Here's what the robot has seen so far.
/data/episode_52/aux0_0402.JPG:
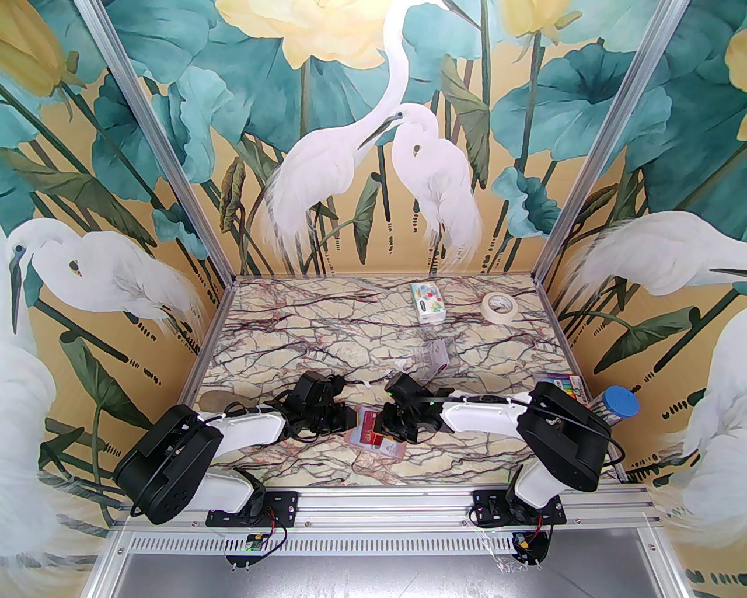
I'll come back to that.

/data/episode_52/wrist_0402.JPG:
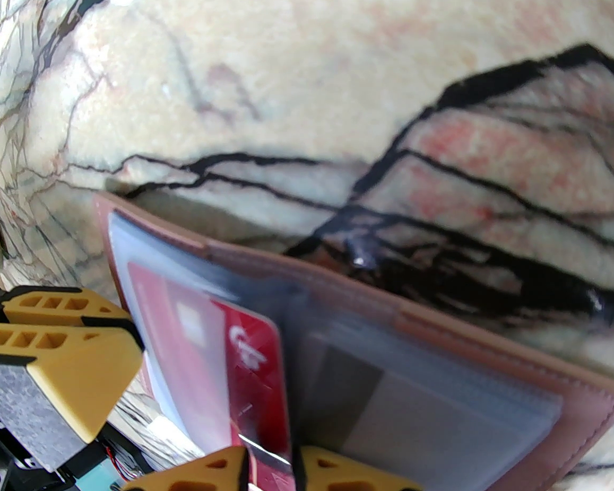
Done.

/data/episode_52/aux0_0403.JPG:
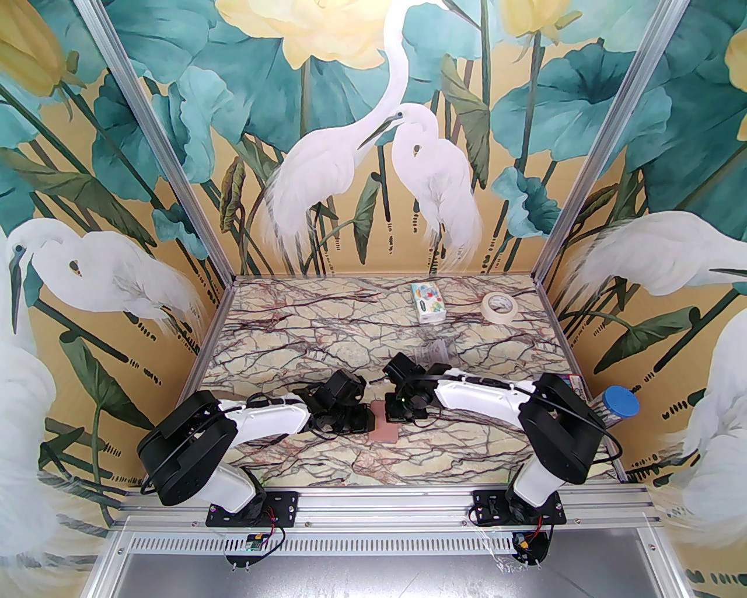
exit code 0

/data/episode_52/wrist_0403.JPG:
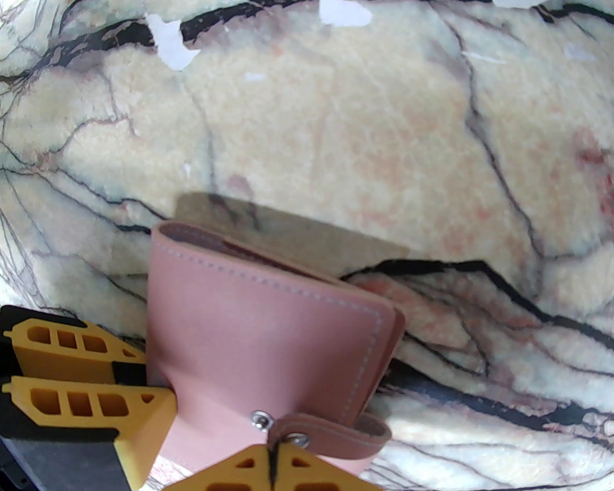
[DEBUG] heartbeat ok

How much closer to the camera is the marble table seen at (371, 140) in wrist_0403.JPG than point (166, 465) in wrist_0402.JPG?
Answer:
0.13 m
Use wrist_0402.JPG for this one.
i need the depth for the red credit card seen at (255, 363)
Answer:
0.08 m
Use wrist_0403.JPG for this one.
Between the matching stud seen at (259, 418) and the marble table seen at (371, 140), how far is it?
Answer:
0.09 m
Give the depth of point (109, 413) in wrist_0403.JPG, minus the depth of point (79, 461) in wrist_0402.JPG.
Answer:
-0.15 m
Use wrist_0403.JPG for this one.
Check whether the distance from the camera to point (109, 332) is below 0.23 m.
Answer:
Yep
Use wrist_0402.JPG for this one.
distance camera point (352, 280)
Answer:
0.07 m
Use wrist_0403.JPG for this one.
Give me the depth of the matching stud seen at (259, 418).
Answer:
0.10 m
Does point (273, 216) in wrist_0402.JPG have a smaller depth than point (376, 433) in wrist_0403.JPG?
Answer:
Yep
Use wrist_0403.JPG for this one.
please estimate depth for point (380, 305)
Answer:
0.08 m
